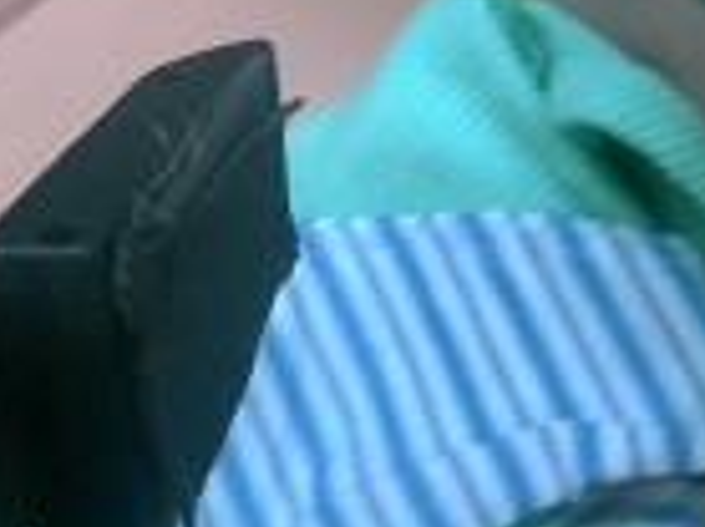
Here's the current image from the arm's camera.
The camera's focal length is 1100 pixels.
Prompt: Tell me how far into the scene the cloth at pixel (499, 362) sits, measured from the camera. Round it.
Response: Close to 21 centimetres.

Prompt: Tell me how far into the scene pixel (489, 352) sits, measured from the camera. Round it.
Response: Close to 21 centimetres.

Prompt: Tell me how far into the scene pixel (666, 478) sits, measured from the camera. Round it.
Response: Close to 20 centimetres.

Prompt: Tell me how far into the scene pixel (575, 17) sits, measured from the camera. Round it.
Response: Close to 22 centimetres.

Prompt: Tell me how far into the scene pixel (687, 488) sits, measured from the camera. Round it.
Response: Close to 20 centimetres.

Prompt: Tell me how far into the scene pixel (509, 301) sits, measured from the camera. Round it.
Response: Close to 21 centimetres.

